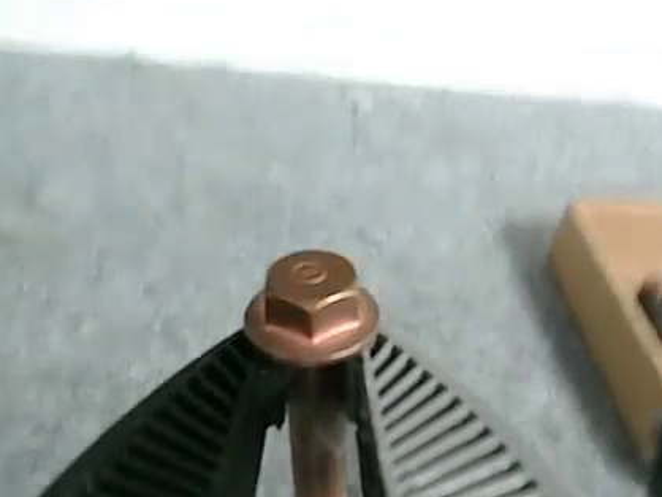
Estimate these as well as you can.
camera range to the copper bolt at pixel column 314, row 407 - 4.8 inches
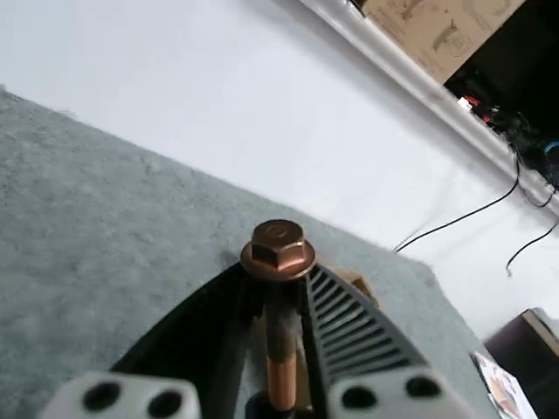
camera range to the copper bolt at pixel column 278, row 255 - 4.5 inches
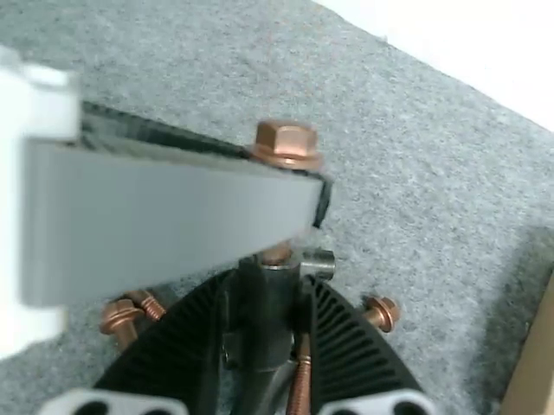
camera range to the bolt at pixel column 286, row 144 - 3.7 inches
